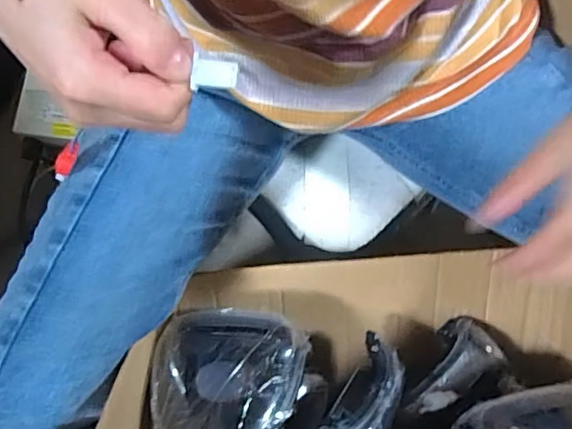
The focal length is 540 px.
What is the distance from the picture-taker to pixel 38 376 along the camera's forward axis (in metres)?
0.341

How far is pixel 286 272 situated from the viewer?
1.705 ft

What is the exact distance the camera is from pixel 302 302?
526 millimetres

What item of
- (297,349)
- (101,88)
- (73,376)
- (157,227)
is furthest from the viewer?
(297,349)

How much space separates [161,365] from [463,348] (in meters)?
0.277

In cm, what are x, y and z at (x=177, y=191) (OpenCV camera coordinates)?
(-8.3, -1.8, 41.5)

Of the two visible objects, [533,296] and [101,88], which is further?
[533,296]

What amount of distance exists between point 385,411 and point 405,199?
21.1 cm

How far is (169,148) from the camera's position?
0.413 m

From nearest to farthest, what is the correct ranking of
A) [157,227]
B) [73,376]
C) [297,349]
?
[73,376]
[157,227]
[297,349]

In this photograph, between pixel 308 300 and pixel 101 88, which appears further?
pixel 308 300

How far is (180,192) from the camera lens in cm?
41.6

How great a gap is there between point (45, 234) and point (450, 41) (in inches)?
12.97

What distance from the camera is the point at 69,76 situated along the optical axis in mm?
214

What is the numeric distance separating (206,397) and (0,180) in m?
0.586

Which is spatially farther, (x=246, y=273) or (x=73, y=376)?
(x=246, y=273)

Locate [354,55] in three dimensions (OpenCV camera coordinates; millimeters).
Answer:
(47, -109, 381)

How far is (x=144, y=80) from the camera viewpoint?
0.737 ft

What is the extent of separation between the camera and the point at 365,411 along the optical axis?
43.2cm

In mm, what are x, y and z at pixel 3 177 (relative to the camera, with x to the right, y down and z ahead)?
(-436, -56, 821)

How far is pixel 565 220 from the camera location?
27.2 centimetres

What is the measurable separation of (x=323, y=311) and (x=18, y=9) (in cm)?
39.1

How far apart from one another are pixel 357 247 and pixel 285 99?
0.188 m
